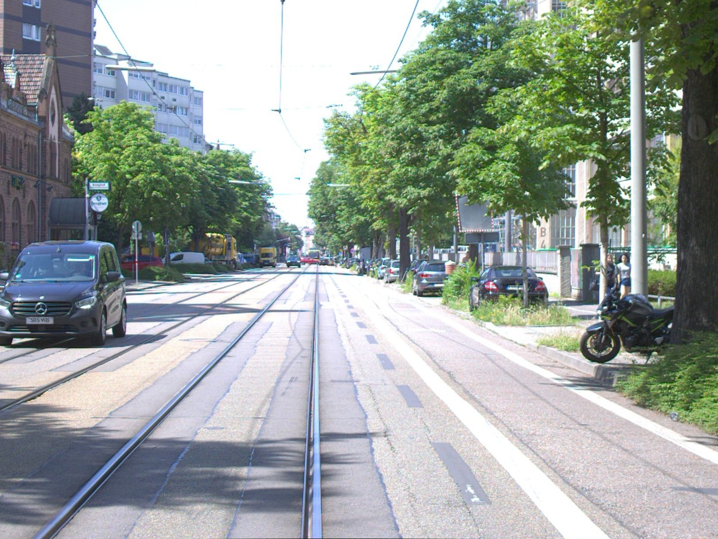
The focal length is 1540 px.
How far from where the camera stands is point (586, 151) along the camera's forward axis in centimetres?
2554

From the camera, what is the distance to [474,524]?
8.91 metres

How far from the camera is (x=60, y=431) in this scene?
1345 centimetres

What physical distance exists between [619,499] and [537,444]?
2.98 metres

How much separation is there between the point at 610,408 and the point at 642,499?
6892mm

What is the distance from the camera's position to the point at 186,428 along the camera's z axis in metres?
13.8

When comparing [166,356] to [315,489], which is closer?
[315,489]

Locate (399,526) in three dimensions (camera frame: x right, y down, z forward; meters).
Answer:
(0.23, 1.47, 8.90)

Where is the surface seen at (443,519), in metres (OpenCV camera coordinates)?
(0.50, 1.47, 9.13)

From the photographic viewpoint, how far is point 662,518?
9302 millimetres

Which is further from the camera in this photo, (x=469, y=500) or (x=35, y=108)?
(x=35, y=108)

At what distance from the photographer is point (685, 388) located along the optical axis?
647 inches

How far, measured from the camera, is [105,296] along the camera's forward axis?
26.5 m

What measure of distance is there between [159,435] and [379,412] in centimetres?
287

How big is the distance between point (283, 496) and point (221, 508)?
65cm

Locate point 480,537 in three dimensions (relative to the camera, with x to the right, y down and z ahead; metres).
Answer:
(0.67, 1.47, 8.53)

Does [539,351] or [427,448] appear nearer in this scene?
[427,448]

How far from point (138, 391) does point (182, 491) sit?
743 centimetres

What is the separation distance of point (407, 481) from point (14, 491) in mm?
2675

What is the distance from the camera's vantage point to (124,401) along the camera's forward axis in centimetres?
1619

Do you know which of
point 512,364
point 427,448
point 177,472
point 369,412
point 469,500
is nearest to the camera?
point 469,500

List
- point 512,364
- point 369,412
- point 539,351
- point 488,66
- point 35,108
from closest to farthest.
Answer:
point 369,412 → point 512,364 → point 539,351 → point 488,66 → point 35,108

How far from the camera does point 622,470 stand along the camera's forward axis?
37.9 ft
